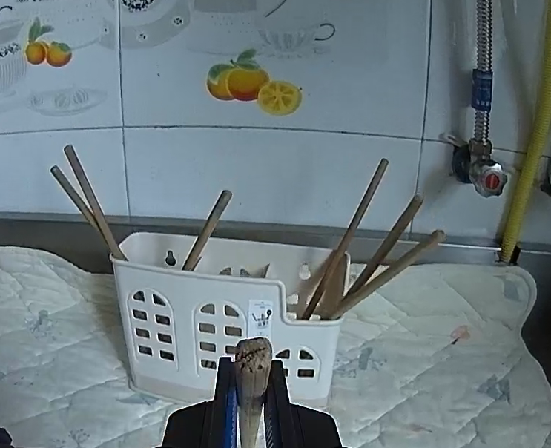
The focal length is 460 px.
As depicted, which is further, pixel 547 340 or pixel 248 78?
pixel 547 340

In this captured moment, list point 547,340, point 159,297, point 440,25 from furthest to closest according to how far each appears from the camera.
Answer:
point 547,340 → point 440,25 → point 159,297

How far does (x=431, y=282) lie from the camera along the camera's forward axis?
490 millimetres

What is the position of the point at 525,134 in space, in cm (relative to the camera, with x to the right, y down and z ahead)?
(28.3, -10.5, 45.6)

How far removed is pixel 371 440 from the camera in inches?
14.26

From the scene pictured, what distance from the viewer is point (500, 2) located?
1.334 ft

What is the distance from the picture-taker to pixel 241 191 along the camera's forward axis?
511 millimetres

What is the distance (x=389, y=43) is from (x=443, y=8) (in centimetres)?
7.2

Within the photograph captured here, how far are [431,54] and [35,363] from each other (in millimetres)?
532

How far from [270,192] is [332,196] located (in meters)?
0.069

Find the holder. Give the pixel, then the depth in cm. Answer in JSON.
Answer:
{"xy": [223, 317], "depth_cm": 35.5}

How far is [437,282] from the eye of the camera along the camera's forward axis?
490mm

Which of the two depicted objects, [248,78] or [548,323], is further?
[548,323]

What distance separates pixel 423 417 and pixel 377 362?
8.9 cm

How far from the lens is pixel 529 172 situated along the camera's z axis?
1.483 feet

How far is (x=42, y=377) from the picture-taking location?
40.5 cm

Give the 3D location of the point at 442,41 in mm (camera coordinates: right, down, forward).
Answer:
(176, -193, 431)

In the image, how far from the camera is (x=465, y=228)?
505 mm
